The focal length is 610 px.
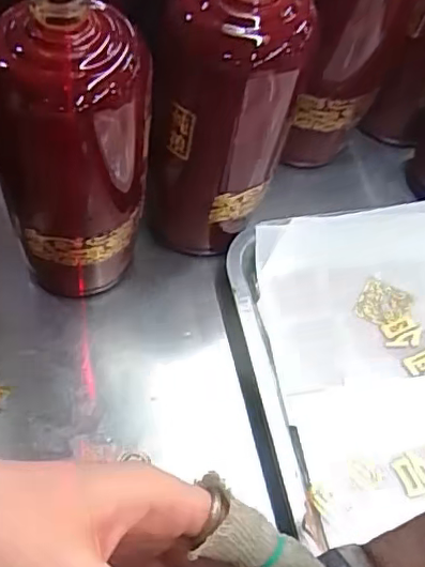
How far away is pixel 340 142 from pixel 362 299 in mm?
147

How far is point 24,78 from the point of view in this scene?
0.283 meters

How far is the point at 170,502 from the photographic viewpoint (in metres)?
0.207

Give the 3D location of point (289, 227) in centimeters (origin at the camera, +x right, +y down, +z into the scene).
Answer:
(5.2, -3.7, 43.8)

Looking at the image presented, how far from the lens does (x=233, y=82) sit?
0.338 metres

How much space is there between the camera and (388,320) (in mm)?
424

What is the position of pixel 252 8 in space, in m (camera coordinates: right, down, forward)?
(0.018, -0.134, 0.322)

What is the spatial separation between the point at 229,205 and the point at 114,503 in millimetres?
238

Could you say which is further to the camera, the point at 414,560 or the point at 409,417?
the point at 409,417

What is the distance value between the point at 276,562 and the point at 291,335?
19.8 centimetres

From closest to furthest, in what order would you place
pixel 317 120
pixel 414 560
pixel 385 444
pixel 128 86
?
pixel 414 560 → pixel 128 86 → pixel 385 444 → pixel 317 120

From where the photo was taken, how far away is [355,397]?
1.265 feet

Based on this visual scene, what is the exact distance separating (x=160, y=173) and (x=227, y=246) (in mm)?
69

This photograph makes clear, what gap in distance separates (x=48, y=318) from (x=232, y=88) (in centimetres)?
18.0

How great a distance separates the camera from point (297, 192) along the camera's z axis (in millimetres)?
508

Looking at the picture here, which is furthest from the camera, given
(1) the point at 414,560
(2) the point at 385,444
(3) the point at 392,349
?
(3) the point at 392,349

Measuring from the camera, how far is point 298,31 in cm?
33.2

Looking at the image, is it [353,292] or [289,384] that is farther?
[353,292]

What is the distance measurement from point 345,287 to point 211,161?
128 millimetres

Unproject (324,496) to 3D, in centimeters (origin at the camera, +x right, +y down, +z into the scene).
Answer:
(6.4, 12.4, 34.9)

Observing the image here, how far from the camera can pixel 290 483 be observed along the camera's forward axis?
33.5cm

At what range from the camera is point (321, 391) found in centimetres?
38.3

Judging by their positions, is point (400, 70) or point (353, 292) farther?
point (400, 70)
